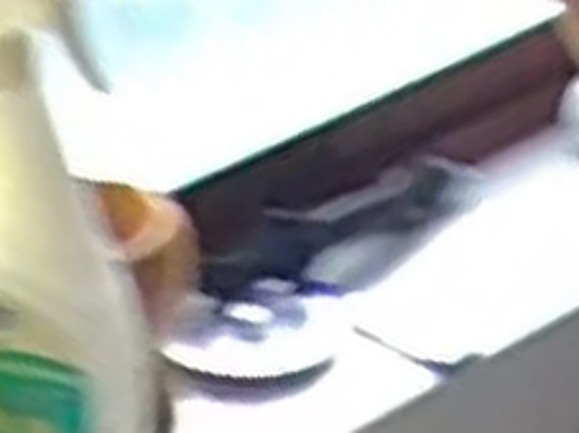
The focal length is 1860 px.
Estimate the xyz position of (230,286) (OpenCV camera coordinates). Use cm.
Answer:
(-3.0, 3.6, 95.8)

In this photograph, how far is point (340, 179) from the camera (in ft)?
3.305

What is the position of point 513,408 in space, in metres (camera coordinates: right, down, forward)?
(0.110, 0.096, 0.949)

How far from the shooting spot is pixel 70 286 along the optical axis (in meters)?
0.756

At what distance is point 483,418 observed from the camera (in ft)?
3.059

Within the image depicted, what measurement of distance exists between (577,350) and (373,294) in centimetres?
10.6

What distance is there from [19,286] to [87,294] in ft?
0.112

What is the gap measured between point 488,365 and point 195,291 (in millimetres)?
149

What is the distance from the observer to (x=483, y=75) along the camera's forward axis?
1.055m

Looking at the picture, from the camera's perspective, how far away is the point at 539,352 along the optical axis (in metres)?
0.952

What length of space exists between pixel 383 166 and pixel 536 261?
0.309 feet

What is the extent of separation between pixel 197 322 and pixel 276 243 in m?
0.065

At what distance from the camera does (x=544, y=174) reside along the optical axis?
1069 mm

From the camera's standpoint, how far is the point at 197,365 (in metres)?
0.920

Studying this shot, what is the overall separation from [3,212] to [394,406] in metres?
0.252

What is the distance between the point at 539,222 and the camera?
1035mm

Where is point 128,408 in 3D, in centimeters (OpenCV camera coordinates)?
(-7.0, 8.4, 81.0)

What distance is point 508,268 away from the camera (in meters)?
1.000
